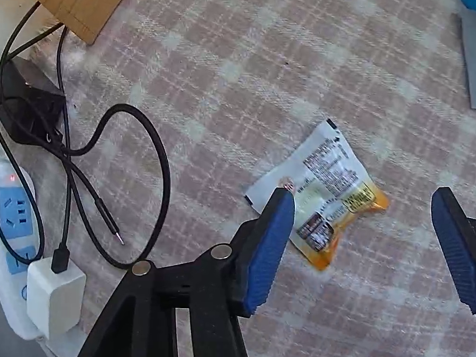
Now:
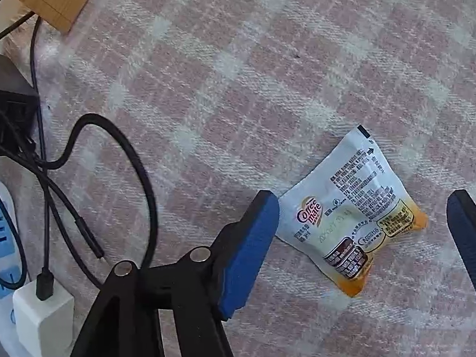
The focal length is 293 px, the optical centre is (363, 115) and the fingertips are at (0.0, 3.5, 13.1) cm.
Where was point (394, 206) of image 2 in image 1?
[356, 186]
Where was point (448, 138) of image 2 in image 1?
[418, 130]
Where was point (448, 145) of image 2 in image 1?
[419, 136]
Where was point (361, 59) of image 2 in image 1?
[340, 64]
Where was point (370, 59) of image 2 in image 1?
[348, 64]
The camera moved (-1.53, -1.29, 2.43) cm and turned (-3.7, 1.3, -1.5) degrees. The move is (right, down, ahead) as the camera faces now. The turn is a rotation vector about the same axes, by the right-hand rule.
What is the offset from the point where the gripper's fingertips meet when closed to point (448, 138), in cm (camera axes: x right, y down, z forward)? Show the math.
In image 1: (418, 130)
Lens distortion: small
Corrected for the turn = (418, 130) rotated by (3.7, -1.3, 1.5) degrees = (411, 112)
Disparity in x = 411 - 448 = -37 px
Pixels from centre = 411 - 363 = 48 px
Depth = (focal length × move right - pixels from centre × move ahead) / disparity = (293 × (-1.53) - 48 × 2.43) / (-37) = (-448.29 - 116.64) / (-37) = -564.93 / (-37) = 15.3 cm
Right of the camera ≈ 4.6 cm
Down from the camera ≈ 1.2 cm
Offset = (right, down, depth) - fingertips = (4.6, 1.2, 15.3) - (0.0, 3.5, 13.1) = (4.6, -2.3, 2.2) cm
Between the fingers? no
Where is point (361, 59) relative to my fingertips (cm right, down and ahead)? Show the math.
In image 1: (340, 64)
Lens distortion: small
Corrected for the turn = (340, 64) rotated by (3.7, -1.3, 1.5) degrees = (335, 43)
Disparity in x = 335 - 361 = -26 px
Pixels from centre = 335 - 363 = -28 px
Depth = (focal length × move right - pixels from centre × move ahead) / disparity = (293 × (-1.53) - (-28) × 2.43) / (-26) = (-448.29 - (-68.04)) / (-26) = -380.25 / (-26) = 14.6 cm
Right of the camera = (x - centre x) × depth / focal length = (361 - 363) × 14.6 / 293 = -0.1 cm
Down from the camera = (y - centre y) × depth / focal length = (59 - 115) × 14.6 / 293 = -2.8 cm
Offset = (right, down, depth) - fingertips = (-0.1, -2.8, 14.6) - (0.0, 3.5, 13.1) = (-0.1, -6.3, 1.5) cm
Between the fingers? no
